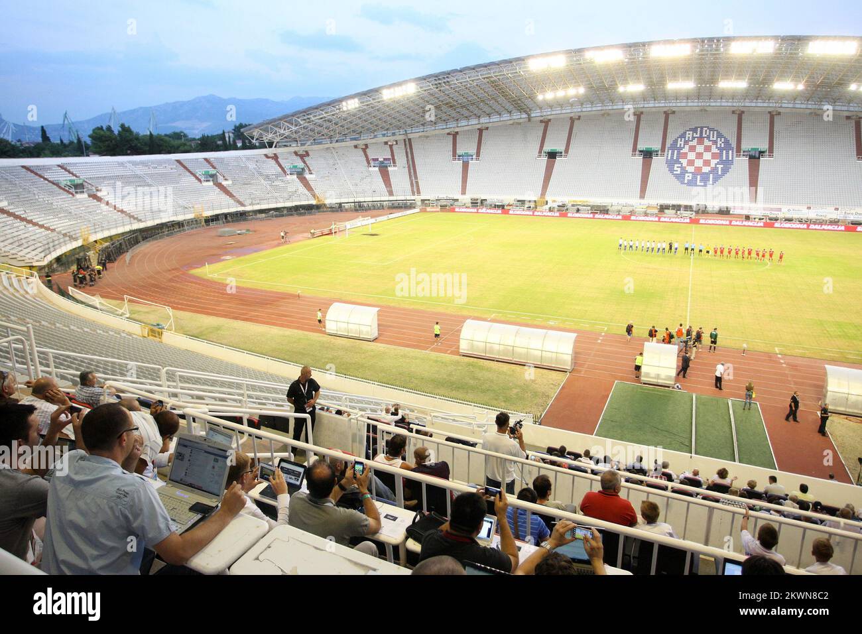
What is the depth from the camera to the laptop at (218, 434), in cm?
560.2
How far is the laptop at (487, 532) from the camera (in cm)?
450.0
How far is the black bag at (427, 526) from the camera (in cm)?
433.6
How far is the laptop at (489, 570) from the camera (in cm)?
317.2
